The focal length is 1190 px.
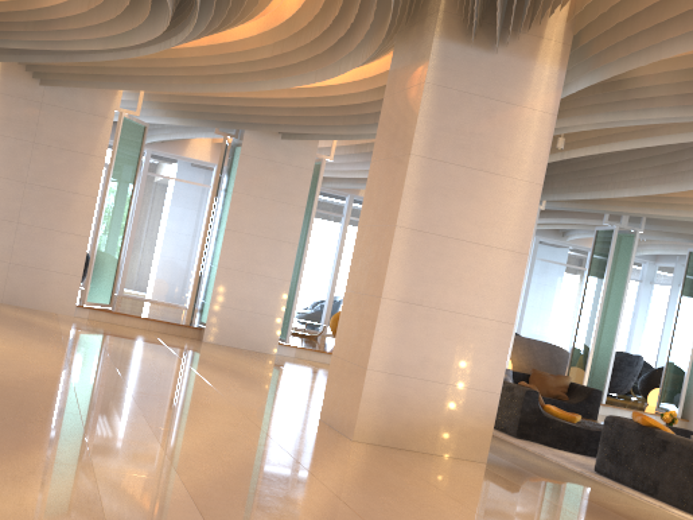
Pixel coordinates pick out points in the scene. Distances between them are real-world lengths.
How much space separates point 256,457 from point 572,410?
10.0 m

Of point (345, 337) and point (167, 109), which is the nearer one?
point (345, 337)

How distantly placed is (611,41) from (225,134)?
35.6ft

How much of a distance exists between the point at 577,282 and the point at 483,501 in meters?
21.8

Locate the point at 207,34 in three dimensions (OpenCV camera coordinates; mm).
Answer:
(-1557, -2526, 13482)

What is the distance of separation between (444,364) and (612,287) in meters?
12.4

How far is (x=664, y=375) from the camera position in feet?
75.1

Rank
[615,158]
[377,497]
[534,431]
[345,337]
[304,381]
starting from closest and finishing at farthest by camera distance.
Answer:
[377,497] < [345,337] < [534,431] < [304,381] < [615,158]

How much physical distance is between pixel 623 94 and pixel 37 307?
10.7 meters

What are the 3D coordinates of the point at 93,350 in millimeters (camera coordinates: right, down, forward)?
(-2926, 1052, 13747)

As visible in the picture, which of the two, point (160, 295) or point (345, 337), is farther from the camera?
point (160, 295)

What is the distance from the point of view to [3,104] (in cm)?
1885

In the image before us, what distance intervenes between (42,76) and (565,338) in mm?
15485

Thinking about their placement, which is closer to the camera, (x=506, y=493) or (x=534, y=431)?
(x=506, y=493)

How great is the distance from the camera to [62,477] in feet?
20.0

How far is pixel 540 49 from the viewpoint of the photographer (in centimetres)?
1050

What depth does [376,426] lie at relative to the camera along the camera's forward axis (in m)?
10.2

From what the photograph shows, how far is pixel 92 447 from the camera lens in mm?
7179

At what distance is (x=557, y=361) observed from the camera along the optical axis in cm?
2373

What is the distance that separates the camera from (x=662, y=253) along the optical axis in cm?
2668

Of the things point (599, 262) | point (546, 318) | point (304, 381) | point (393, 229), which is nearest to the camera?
point (393, 229)

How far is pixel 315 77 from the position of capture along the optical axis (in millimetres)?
13683

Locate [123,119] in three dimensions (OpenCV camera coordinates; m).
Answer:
(-3.62, -2.27, 19.39)
